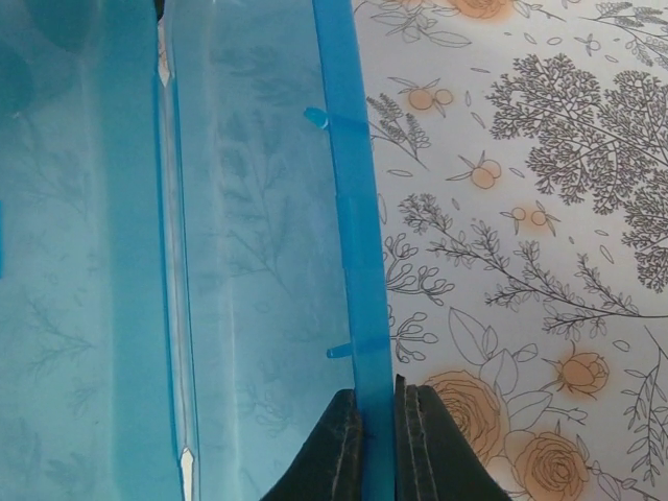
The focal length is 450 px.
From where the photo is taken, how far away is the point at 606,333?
0.175m

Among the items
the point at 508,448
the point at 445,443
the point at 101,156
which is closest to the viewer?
the point at 445,443

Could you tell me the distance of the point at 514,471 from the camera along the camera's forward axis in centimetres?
16.5

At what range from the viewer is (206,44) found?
217 millimetres

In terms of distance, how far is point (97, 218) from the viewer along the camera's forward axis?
202mm

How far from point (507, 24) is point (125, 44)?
0.602 feet

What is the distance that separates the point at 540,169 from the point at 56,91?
8.74 inches

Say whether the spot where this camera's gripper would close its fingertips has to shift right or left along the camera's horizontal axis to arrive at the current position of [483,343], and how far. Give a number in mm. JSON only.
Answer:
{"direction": "right", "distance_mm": 50}

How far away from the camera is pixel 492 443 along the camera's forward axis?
0.550 feet

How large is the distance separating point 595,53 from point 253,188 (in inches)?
7.01

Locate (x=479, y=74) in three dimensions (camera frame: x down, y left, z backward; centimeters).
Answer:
(-8.4, -7.0, -20.9)

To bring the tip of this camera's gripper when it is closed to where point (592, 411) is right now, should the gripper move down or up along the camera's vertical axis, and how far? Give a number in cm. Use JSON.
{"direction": "down", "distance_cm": 3.0}

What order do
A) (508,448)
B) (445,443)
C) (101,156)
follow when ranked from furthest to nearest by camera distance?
(101,156)
(508,448)
(445,443)

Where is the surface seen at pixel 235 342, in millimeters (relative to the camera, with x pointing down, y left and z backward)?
(37, 39, -185)

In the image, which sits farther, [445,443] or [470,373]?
[470,373]

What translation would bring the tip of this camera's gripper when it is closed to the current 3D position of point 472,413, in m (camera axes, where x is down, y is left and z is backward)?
(0.029, -0.043, -0.077)

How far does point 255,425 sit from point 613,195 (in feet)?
0.596

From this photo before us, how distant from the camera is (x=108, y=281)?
0.640ft

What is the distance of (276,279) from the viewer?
0.190 metres

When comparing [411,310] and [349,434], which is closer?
[349,434]

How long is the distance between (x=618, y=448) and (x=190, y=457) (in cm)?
16.7

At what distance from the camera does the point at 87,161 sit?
0.683 ft

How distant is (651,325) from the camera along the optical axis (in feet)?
0.573

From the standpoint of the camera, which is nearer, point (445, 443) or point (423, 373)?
point (445, 443)

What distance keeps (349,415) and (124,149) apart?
0.177m

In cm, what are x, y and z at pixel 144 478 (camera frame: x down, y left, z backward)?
(8.7, 7.2, -17.6)

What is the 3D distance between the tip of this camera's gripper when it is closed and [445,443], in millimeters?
30
